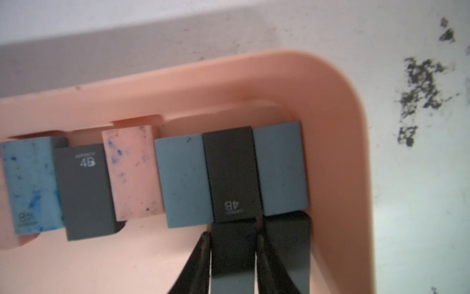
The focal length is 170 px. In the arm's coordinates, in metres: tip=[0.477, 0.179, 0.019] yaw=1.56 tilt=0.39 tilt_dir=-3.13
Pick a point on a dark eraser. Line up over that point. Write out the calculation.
Dark eraser: pixel (232, 257)
Where the gripper would land: (234, 239)
Gap right in the image ≈ -0.001 m
Gap up in the image ≈ -0.005 m
Image right, in the arm's axes = (cos(yaw), sin(yaw)) = (cos(1.56), sin(1.56)) = (0.011, 1.000)
Image up, in the arm's axes = (-sin(yaw), cos(yaw)) = (-1.000, 0.011)
Move = gap right × image right + gap up × image up = -0.001 × (0.011, 1.000) + (-0.005) × (-1.000, 0.011) = (0.005, -0.001) m
Goal = tip + move = (0.477, 0.179) + (0.005, -0.001) = (0.482, 0.178) m
Length of the move = √(0.005² + (-0.001)²) = 0.005 m
Lined up before moving (within 0.02 m)? 0.005 < 0.02, so yes
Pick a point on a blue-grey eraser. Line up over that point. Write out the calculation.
Blue-grey eraser: pixel (181, 178)
Where the gripper would land: (234, 239)
Gap right in the image ≈ -0.027 m
Gap up in the image ≈ 0.036 m
Image right, in the arm's axes = (cos(yaw), sin(yaw)) = (cos(1.56), sin(1.56)) = (0.011, 1.000)
Image up, in the arm's axes = (-sin(yaw), cos(yaw)) = (-1.000, 0.011)
Move = gap right × image right + gap up × image up = -0.027 × (0.011, 1.000) + 0.036 × (-1.000, 0.011) = (-0.036, -0.027) m
Goal = tip + move = (0.477, 0.179) + (-0.036, -0.027) = (0.441, 0.152) m
Length of the move = √((-0.036)² + (-0.027)²) = 0.045 m
Lined up before moving (within 0.02 m)? 0.045 ≥ 0.02, so no
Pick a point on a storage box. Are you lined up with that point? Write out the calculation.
Storage box: pixel (350, 122)
Where the gripper would land: (234, 239)
Gap right in the image ≈ 0.040 m
Gap up in the image ≈ 0.061 m
Image right, in the arm's axes = (cos(yaw), sin(yaw)) = (cos(1.56), sin(1.56)) = (0.011, 1.000)
Image up, in the arm's axes = (-sin(yaw), cos(yaw)) = (-1.000, 0.011)
Move = gap right × image right + gap up × image up = 0.040 × (0.011, 1.000) + 0.061 × (-1.000, 0.011) = (-0.061, 0.041) m
Goal = tip + move = (0.477, 0.179) + (-0.061, 0.041) = (0.416, 0.220) m
Length of the move = √((-0.061)² + 0.041²) = 0.073 m
Lined up (within 0.02 m)? 0.073 ≥ 0.02, so no
